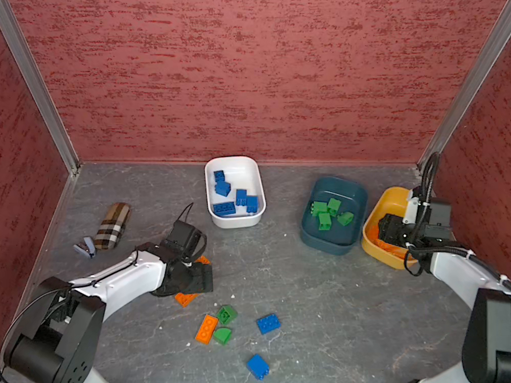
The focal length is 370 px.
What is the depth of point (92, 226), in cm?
108.2
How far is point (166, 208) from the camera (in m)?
1.13
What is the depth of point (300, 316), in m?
0.91
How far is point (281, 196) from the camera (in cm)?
116.0
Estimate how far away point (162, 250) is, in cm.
68.6
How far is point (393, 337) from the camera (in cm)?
88.3
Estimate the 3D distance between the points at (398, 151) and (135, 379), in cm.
103.6
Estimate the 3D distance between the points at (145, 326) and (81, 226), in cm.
37.9
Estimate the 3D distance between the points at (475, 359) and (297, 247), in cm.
57.4
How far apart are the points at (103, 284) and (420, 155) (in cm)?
112.3
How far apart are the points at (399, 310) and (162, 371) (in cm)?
59.9
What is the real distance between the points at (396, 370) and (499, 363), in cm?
42.5
